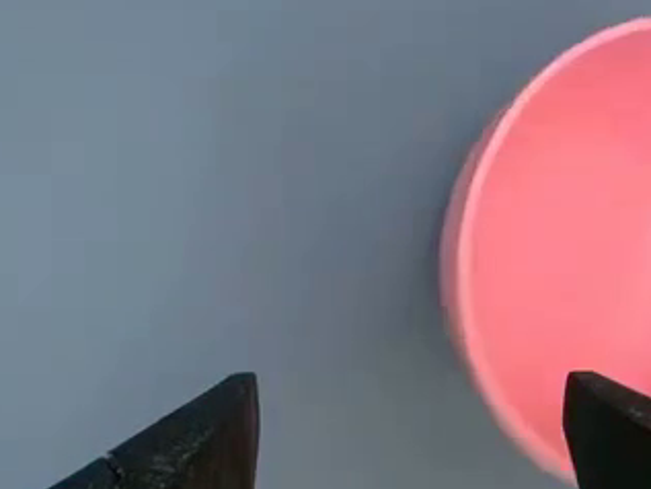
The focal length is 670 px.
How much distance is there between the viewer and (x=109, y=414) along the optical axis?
0.816 ft

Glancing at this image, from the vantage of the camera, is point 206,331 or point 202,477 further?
point 206,331

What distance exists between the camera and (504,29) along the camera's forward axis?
273 mm

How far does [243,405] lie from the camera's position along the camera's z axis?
0.299 ft

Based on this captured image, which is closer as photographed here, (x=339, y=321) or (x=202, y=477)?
(x=202, y=477)

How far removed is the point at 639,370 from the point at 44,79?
246 mm

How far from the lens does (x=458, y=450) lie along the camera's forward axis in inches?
11.33

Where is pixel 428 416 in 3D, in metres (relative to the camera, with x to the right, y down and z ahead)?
(0.045, 0.074, 0.283)

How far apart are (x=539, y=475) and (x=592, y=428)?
0.23m

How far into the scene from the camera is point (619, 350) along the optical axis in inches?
10.31

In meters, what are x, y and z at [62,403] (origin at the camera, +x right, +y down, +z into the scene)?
(-0.096, 0.058, 0.244)

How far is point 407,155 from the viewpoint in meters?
0.27

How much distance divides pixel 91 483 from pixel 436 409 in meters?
0.23

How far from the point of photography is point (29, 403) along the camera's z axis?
0.24m

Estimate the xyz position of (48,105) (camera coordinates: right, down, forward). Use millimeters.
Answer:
(-95, -47, 235)

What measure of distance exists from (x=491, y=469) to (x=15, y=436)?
0.20 meters

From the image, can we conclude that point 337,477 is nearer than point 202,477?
No

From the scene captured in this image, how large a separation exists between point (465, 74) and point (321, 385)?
0.14 meters

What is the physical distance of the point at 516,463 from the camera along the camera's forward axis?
0.29 metres

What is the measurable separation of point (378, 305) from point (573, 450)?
0.17m

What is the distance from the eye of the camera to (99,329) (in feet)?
0.81
